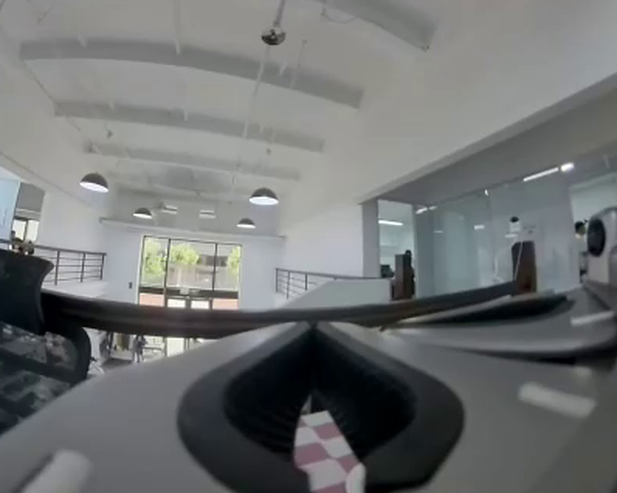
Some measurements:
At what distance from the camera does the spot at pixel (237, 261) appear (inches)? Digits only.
225.8
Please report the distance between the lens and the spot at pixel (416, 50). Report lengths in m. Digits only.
1.940
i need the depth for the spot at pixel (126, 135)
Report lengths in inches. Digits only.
141.8
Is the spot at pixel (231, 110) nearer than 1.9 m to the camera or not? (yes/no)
No.
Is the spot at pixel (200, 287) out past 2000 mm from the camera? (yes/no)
Yes.
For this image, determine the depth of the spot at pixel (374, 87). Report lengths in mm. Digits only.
2897
